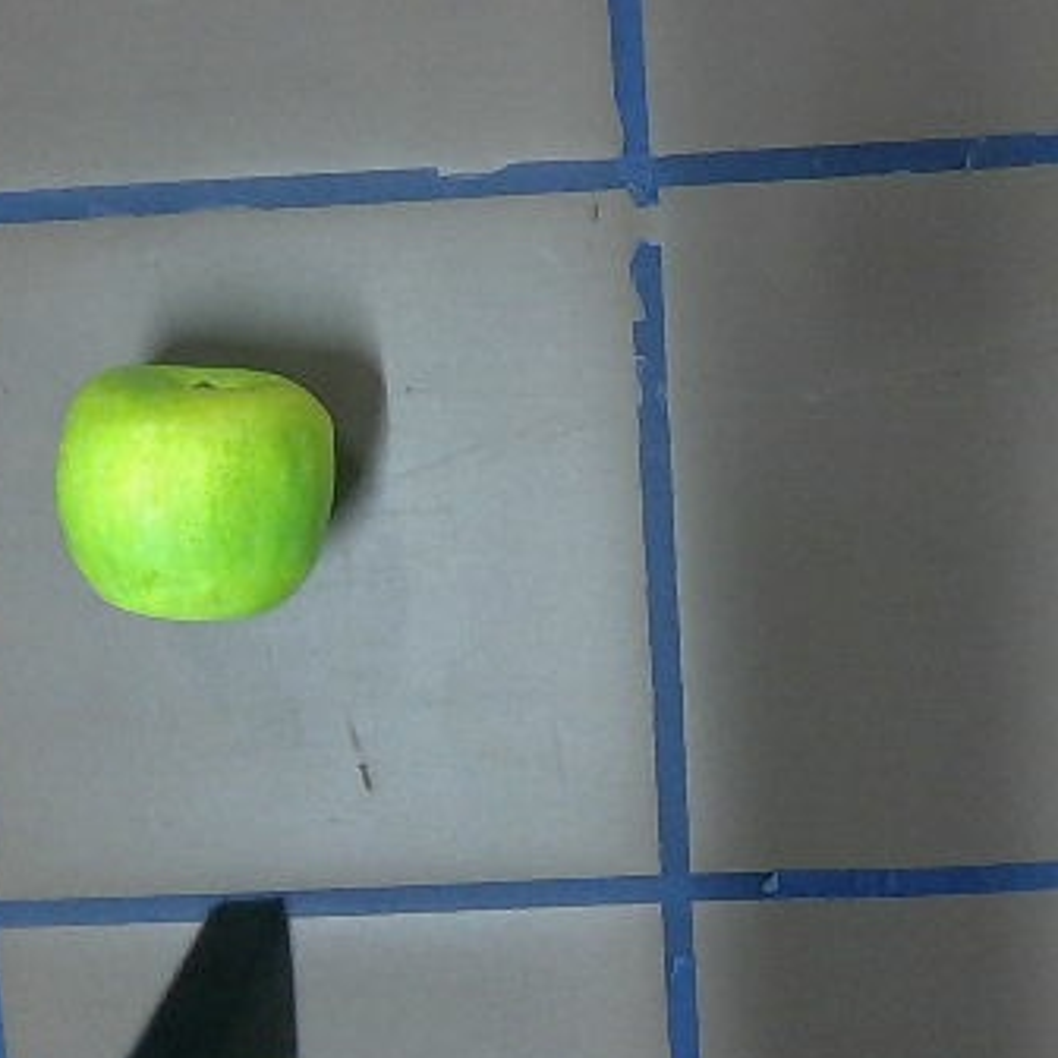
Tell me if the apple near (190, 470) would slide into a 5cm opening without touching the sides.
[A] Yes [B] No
[B]
